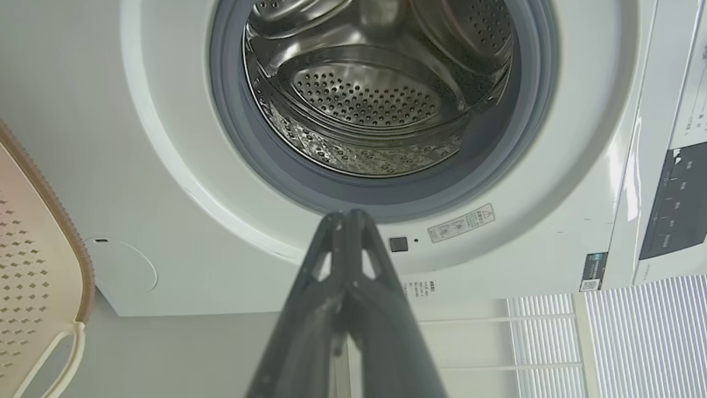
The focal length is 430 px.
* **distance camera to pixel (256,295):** 24.0in.
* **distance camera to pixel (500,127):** 17.9in.
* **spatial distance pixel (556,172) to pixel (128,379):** 29.4in.
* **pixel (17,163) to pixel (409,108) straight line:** 23.9in.
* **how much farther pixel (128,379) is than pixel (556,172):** 10.2in.
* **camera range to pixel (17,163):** 16.2in.
